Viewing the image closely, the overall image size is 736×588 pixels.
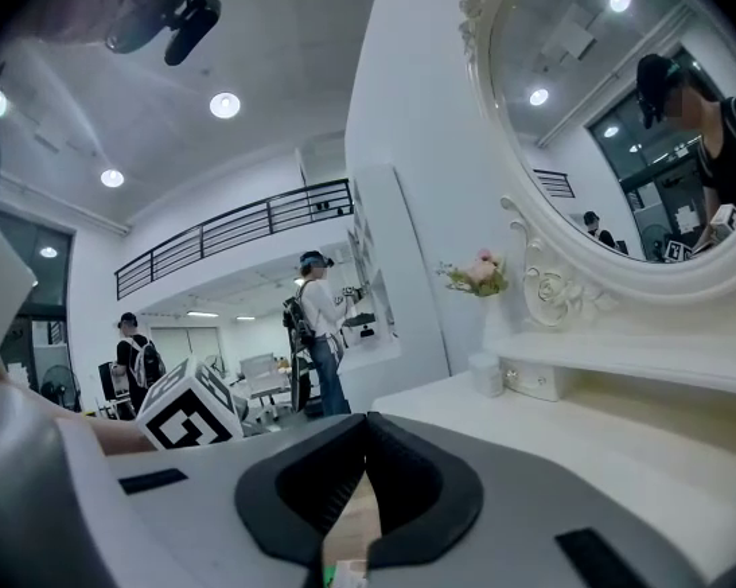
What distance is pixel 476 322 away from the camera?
2.269 ft

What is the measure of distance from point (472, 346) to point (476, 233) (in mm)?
440

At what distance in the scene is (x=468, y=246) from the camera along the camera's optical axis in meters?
0.646

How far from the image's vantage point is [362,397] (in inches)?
38.38

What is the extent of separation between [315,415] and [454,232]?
2.404 metres

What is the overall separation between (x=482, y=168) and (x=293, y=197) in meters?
3.766

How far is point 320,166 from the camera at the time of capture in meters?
3.945

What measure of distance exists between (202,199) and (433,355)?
16.706ft

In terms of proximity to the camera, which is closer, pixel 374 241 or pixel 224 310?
pixel 374 241

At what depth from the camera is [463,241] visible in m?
0.672

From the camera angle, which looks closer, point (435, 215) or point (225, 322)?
point (435, 215)

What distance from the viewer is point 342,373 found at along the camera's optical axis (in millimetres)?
989

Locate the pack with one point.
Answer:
(347,583)

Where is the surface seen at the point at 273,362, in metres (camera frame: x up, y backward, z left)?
(-0.883, -2.424, 1.236)

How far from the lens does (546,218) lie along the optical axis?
0.997ft

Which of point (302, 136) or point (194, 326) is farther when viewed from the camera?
point (194, 326)

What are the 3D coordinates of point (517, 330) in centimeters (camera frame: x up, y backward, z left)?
(-8.5, -43.9, -37.5)

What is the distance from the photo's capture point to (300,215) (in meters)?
3.430
